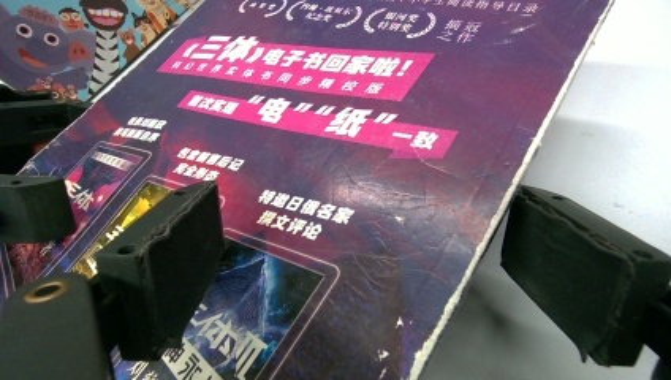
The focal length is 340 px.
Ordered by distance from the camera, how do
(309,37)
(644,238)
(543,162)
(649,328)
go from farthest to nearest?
(309,37) > (543,162) > (644,238) > (649,328)

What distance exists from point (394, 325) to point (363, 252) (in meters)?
0.018

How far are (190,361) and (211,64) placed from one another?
0.445 ft

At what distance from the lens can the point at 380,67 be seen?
0.401 feet

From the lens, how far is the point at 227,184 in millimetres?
110

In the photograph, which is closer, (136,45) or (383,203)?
(383,203)

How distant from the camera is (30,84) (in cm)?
26.3

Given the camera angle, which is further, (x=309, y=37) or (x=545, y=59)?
(x=309, y=37)

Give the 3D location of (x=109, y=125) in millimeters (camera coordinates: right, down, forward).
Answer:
(-108, -32, 165)

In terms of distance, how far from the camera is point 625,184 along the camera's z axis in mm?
118

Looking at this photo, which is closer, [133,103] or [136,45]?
[133,103]

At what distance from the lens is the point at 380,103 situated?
10.9cm

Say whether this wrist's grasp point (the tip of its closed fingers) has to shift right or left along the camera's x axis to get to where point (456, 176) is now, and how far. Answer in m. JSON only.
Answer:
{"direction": "right", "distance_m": 0.022}

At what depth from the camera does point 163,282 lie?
2.64 inches

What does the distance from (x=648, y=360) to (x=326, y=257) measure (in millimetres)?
81

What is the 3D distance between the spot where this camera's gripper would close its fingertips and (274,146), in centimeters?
3.7

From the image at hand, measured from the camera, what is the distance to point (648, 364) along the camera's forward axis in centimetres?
8.2

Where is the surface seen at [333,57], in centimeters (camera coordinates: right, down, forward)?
(0.0, -5.3, 13.7)

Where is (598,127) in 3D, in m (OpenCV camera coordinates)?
(0.103, -0.025, 0.132)

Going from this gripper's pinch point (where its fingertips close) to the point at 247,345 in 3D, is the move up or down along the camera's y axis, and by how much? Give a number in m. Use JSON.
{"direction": "down", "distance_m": 0.028}

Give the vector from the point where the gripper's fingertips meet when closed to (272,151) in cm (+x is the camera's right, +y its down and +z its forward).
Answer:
(-2.9, -2.1, 0.1)

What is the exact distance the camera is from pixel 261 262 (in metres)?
0.090

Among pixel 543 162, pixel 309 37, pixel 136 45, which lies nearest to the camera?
pixel 543 162

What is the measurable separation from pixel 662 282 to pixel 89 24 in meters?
0.367

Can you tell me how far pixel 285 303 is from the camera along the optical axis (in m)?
0.082

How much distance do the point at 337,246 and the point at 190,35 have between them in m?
0.165

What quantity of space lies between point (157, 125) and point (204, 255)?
92 millimetres
